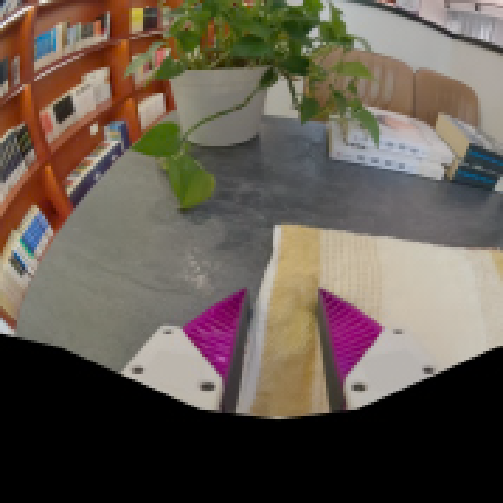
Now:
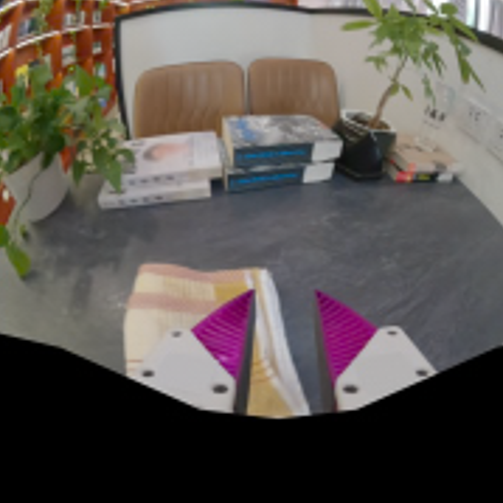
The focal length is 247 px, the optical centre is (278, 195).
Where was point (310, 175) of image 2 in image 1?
[499, 185]
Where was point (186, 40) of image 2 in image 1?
hidden
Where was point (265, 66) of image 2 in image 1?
[428, 76]
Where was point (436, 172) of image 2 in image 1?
out of view
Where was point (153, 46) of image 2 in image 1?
hidden
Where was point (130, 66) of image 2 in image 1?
hidden
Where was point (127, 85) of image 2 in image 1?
hidden
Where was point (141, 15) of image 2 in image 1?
out of view
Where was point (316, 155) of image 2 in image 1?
out of view
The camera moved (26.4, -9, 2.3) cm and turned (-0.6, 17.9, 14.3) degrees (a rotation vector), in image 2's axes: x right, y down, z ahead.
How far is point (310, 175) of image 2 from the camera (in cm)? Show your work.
Same point in image 1: (499, 185)
Lens distortion: too large to triangulate
Depth by eye ≈ 46.9 cm
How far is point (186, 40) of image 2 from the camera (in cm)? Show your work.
Same point in image 1: hidden, so can't triangulate
Depth by eye ≈ 108.1 cm
